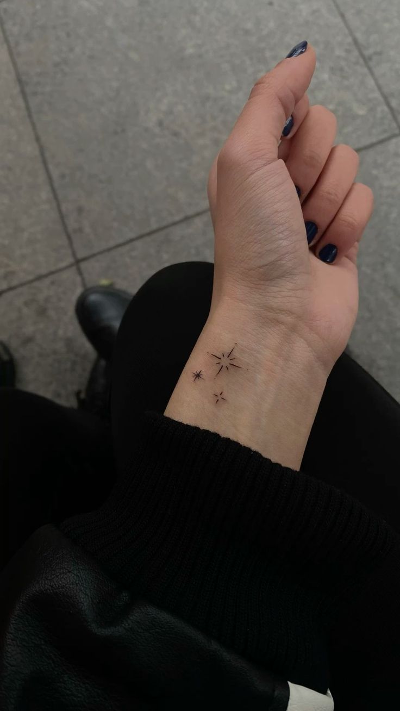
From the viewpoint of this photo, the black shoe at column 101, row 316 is 871 mm away.
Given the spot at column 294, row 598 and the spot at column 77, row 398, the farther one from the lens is the spot at column 77, row 398.
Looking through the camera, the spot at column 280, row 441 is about 604 mm away.
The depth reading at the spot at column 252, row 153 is 606 mm.
